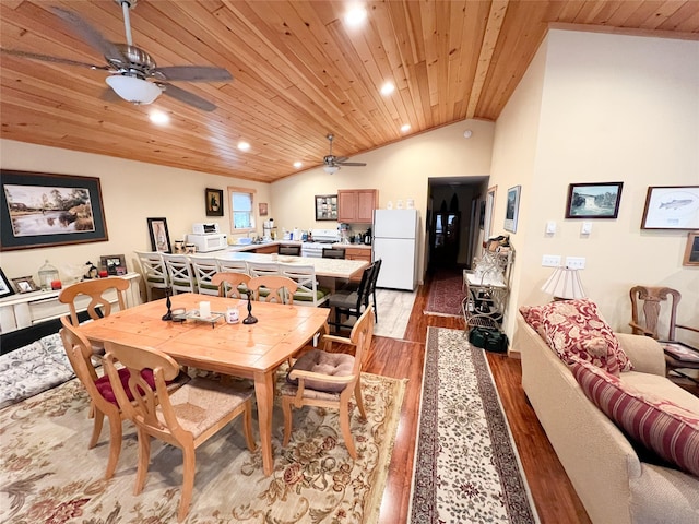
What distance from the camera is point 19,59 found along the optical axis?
1.81m

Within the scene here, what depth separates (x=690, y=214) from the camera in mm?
2428

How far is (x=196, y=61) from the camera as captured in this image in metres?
2.18

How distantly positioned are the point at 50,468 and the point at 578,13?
15.7 ft

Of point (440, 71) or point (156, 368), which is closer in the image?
point (156, 368)

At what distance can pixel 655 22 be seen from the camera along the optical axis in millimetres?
2172

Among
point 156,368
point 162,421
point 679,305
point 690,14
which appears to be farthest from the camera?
point 679,305

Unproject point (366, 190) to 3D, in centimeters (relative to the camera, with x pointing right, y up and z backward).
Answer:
(36, 150, -593)

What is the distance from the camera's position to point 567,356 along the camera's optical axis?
5.50 feet

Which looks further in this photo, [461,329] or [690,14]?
[461,329]

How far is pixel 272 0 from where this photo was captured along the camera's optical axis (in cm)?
169

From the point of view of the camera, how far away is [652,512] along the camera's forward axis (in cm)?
101

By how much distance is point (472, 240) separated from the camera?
7578 millimetres

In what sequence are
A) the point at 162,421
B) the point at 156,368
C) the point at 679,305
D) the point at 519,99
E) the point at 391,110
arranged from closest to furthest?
the point at 156,368 < the point at 162,421 < the point at 679,305 < the point at 519,99 < the point at 391,110

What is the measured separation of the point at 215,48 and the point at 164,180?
10.1 feet

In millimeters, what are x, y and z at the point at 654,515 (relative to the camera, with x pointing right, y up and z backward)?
(1089, -906, -1008)

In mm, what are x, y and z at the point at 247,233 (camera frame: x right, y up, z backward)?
(-2316, 656, -6406)

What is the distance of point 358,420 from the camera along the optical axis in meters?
2.09

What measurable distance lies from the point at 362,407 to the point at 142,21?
2873mm

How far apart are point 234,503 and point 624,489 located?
5.82ft

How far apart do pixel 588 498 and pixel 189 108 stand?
4097 millimetres

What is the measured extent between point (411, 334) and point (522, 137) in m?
2.59

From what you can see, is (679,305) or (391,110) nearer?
(679,305)
